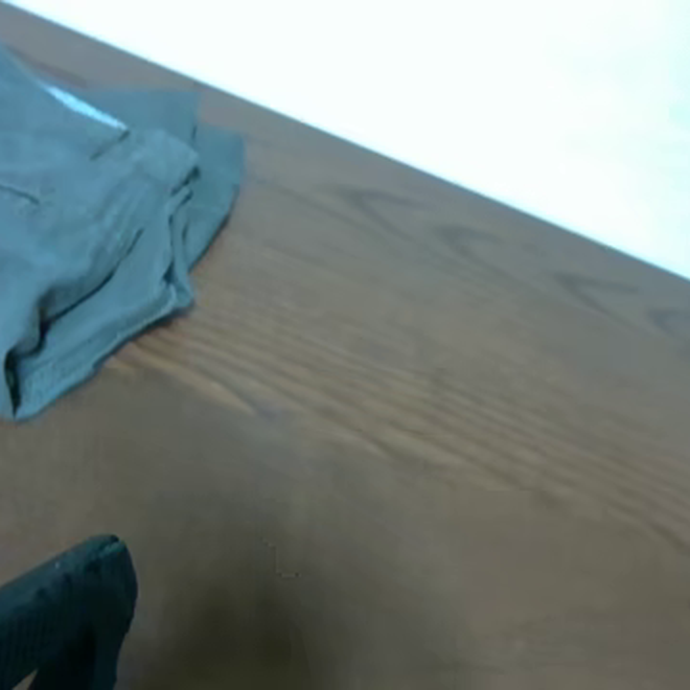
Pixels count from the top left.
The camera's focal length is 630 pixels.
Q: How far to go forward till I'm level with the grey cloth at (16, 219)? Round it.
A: about 25 cm
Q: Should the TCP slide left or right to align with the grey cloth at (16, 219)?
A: left
